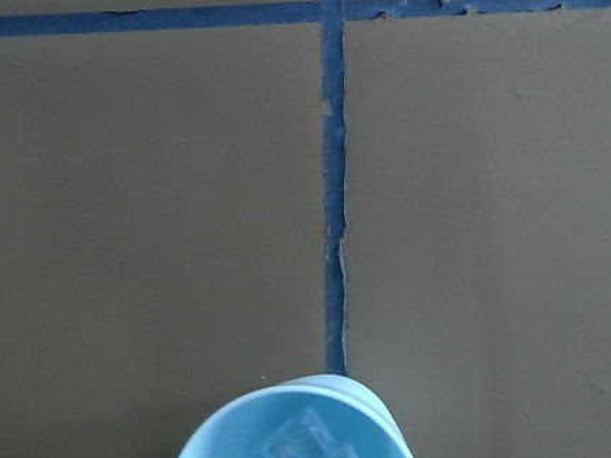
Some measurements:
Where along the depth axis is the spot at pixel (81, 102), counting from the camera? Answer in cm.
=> Around 29.7cm
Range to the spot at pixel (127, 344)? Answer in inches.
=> Around 11.3in
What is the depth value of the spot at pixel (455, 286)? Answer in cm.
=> Around 26.8cm
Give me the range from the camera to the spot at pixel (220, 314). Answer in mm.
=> Around 283mm
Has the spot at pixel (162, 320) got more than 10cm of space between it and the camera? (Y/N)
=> Y
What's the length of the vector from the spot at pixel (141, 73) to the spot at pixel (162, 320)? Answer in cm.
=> Around 11.0cm
